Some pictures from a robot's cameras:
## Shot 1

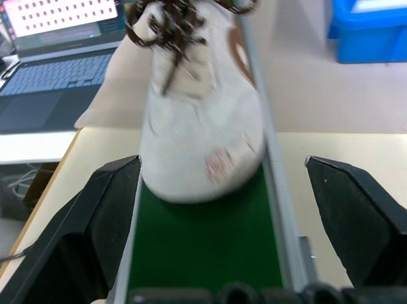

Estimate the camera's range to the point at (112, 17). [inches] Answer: 21.2 in
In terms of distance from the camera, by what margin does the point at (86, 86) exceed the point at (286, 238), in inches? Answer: 14.2 in
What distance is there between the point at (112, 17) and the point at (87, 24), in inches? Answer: 2.5 in
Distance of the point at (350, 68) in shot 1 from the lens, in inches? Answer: 10.8 in
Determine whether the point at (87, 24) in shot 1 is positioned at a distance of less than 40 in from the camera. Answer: Yes
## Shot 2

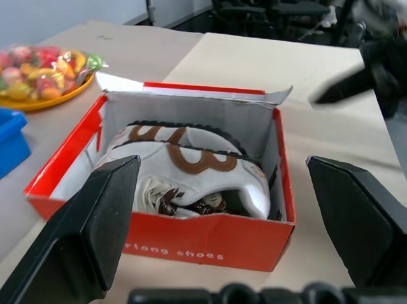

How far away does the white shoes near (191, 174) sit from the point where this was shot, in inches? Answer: 8.1 in
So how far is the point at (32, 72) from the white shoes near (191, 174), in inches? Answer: 14.8 in
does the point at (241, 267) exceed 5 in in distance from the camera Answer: Yes
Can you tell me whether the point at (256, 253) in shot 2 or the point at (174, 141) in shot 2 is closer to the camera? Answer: The point at (256, 253) in shot 2
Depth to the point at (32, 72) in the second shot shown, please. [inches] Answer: 16.2 in
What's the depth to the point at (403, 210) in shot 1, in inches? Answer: 2.5 in
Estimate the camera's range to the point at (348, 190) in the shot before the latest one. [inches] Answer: 3.0 in
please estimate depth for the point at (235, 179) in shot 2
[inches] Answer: 7.7 in
